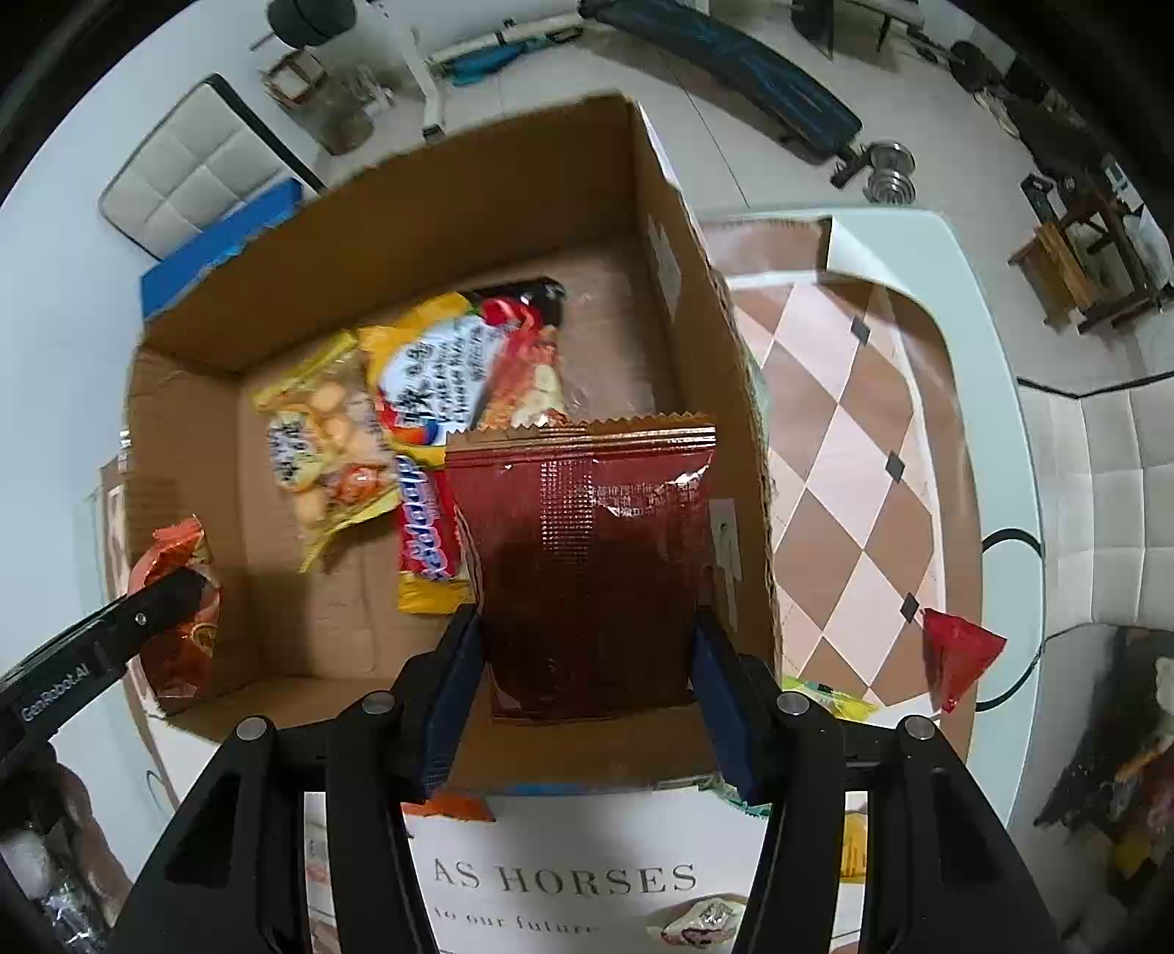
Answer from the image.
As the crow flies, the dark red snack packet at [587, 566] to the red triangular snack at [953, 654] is 24.7 centimeters.
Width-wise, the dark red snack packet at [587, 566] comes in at 5.3 centimeters.
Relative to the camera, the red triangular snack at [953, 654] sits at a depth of 19.1 centimeters.
